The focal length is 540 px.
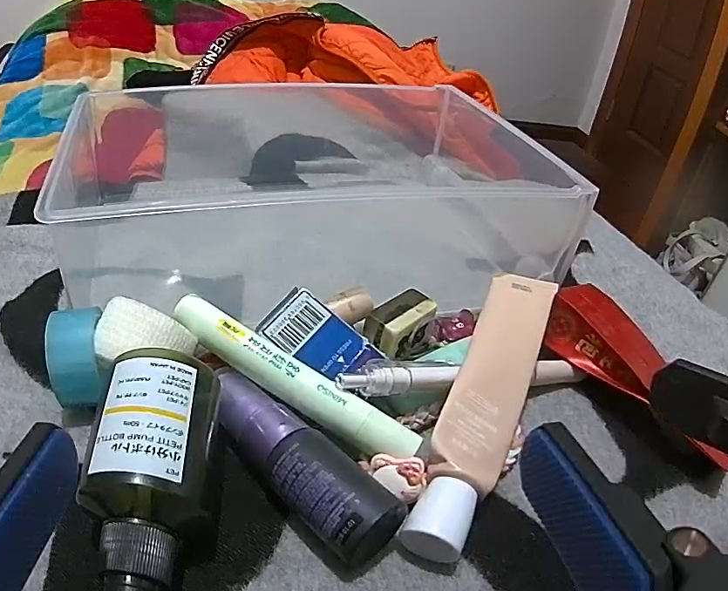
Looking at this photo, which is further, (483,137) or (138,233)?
(483,137)

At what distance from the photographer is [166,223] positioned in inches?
7.51

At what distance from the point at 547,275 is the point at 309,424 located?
0.16 m

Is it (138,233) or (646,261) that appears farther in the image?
(646,261)

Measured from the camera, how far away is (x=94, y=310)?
0.18 meters

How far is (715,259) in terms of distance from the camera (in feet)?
4.42

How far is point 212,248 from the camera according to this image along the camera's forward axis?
0.671ft

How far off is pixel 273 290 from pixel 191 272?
0.04 metres

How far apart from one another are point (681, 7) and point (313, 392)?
2388 mm

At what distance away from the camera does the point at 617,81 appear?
2166mm

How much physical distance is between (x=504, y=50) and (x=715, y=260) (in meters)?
1.26

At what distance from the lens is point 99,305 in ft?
0.67

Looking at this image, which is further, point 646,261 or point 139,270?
point 646,261

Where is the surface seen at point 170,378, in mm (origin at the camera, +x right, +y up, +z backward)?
(-59, -26, -157)

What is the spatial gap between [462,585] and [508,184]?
23.7 centimetres

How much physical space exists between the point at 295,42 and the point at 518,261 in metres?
0.47

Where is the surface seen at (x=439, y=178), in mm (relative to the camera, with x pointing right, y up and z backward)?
(56, 85, -383)

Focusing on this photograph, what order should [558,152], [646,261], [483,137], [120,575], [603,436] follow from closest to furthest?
[120,575] < [603,436] < [483,137] < [646,261] < [558,152]

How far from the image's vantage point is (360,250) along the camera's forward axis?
0.757 feet

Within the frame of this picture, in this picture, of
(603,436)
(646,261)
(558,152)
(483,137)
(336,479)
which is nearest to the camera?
(336,479)

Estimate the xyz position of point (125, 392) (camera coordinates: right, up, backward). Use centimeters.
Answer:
(-7.2, -3.0, -15.0)

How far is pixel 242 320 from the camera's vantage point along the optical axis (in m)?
0.23

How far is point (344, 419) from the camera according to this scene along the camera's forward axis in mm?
187
